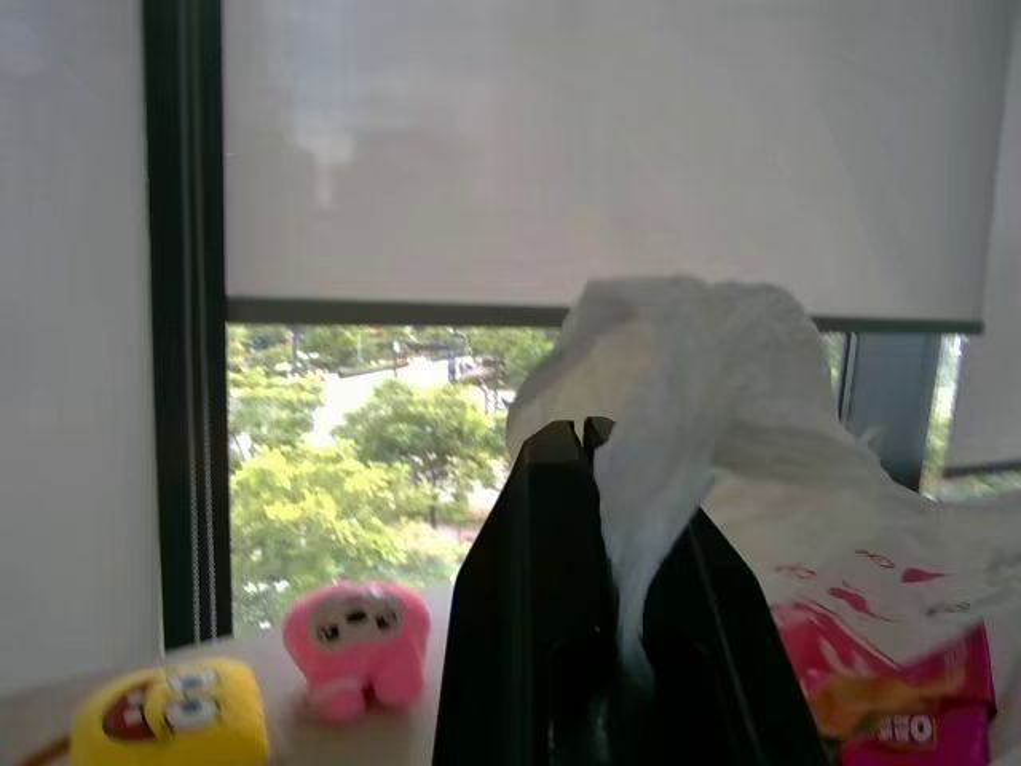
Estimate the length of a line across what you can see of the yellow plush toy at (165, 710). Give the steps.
True size ≈ 9.1 cm
Opposite edges: (78, 710), (264, 710)
Apparent size = 264 − 78 = 186 px
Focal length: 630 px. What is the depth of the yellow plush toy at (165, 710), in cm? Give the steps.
Depth = focal length × true size / apparent size = 630 × 9.1 / 186 = 30.8 cm
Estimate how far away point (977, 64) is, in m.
0.939
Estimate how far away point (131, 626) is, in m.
0.575
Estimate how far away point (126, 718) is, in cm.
30.3
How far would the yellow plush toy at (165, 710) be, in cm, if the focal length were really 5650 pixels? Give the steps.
Depth = focal length × true size / apparent size = 5650 × 9.1 / 186 = 276.4 cm
